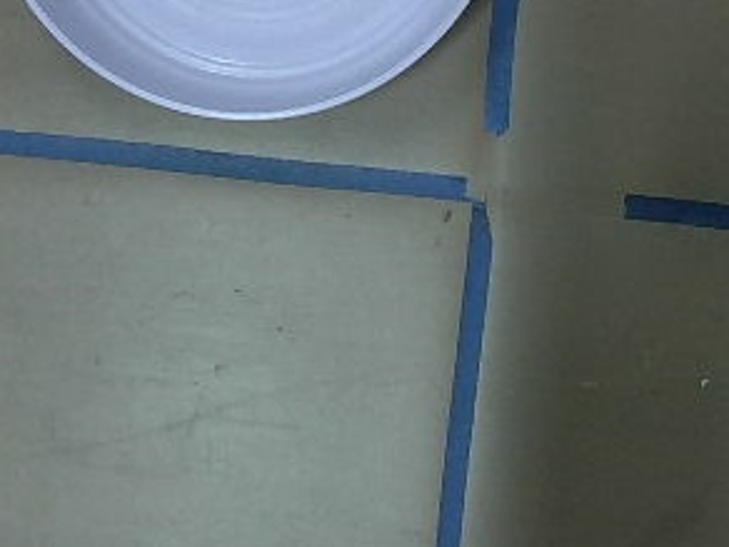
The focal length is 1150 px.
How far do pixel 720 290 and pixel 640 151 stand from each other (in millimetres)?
66

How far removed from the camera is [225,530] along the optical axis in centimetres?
50.0

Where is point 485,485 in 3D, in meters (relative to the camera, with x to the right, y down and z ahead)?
(0.050, 0.088, 0.483)

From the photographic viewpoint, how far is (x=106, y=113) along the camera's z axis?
18.78 inches

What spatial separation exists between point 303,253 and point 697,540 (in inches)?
7.96

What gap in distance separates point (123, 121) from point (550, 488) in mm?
230

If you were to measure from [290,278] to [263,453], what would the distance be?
0.244ft

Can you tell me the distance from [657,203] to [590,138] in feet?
0.125

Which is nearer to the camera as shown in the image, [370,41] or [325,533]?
[370,41]

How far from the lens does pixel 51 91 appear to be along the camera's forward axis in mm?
478

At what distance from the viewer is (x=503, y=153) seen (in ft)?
1.506

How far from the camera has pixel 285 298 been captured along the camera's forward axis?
0.480m

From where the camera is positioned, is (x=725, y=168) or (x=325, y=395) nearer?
(x=725, y=168)

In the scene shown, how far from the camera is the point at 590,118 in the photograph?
452 mm

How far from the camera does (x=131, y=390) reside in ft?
1.624

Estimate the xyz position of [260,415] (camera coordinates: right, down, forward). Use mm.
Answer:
(-42, 58, 490)

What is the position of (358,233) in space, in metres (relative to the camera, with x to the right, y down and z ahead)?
(-0.002, -0.016, 0.472)

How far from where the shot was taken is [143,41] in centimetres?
45.9

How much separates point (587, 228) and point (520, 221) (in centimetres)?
2.7

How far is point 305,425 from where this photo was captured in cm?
48.8
